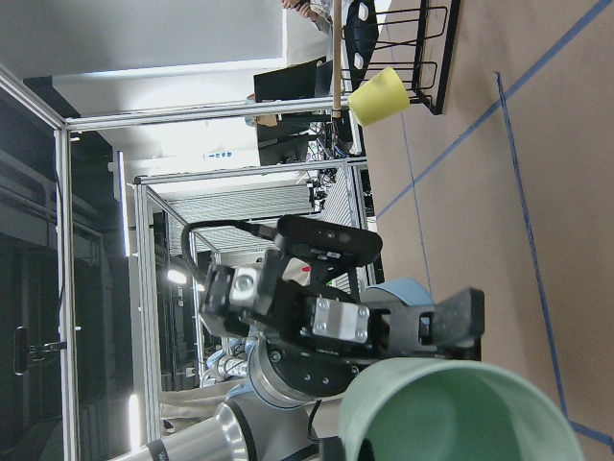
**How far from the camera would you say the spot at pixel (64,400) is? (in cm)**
That's 117.3 centimetres.

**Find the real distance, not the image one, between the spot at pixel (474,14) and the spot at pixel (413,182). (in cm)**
Roughly 40.2 centimetres in a straight line.

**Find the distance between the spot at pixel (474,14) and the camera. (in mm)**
About 622 millimetres.

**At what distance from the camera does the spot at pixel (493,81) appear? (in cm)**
Roughly 58.9 centimetres.

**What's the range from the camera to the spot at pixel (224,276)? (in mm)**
It's 288 millimetres away.

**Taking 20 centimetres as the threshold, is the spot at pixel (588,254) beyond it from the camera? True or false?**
True.

